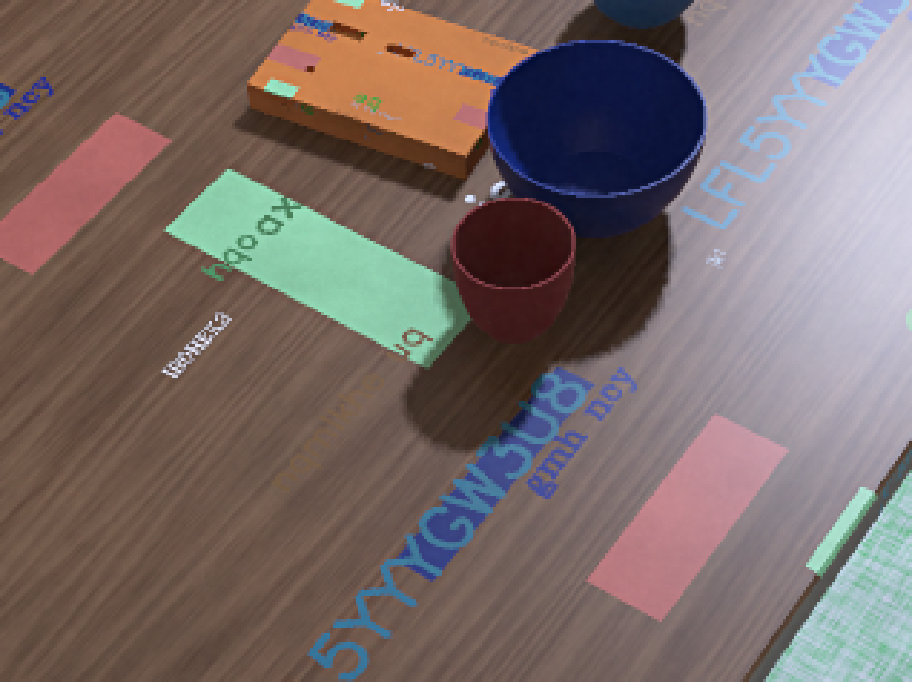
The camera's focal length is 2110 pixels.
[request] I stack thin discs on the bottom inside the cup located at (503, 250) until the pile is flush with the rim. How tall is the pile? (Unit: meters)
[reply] 0.04
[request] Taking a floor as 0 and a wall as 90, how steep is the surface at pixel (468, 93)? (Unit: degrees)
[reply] 0
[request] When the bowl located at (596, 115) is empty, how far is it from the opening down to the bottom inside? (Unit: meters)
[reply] 0.05
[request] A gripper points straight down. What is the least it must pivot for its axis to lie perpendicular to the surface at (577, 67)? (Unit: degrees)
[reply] 79
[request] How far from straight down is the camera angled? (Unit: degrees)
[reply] 39
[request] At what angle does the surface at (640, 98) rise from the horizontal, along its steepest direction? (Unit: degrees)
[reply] 68
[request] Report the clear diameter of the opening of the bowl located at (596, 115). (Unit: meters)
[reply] 0.10
